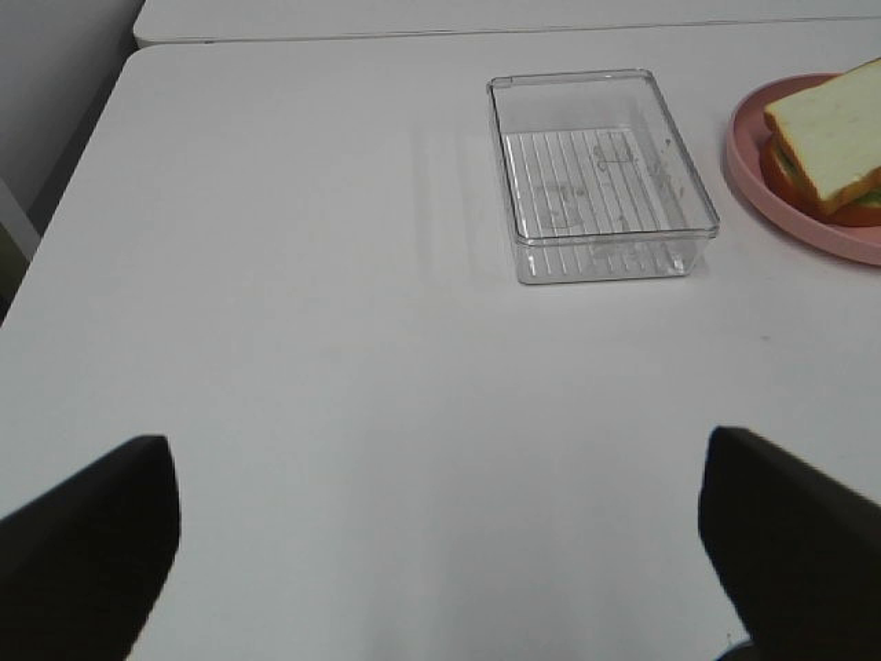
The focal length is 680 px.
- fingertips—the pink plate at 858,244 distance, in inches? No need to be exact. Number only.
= 18
